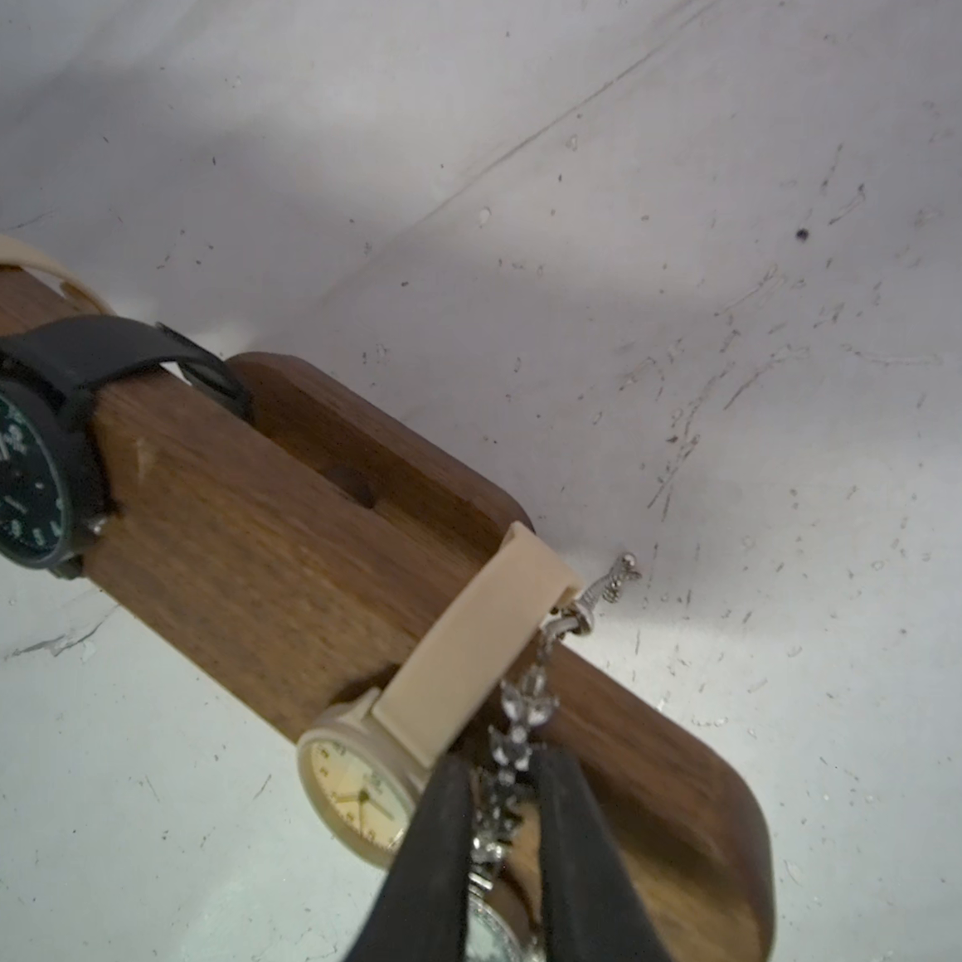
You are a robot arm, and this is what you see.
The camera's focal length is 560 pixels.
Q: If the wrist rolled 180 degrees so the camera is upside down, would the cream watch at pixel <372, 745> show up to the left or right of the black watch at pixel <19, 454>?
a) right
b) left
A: b
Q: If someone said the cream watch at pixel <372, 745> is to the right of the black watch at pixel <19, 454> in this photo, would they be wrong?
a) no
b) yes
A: a
